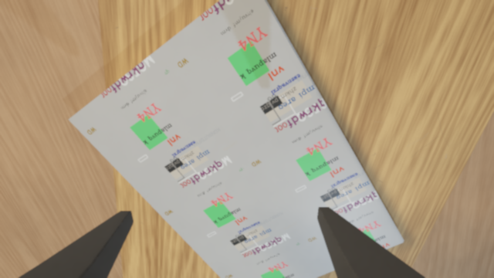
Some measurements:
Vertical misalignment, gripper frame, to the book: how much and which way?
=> Target offset 1.1 cm up.
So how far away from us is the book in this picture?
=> 17.9 cm.
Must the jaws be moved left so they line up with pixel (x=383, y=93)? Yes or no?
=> No
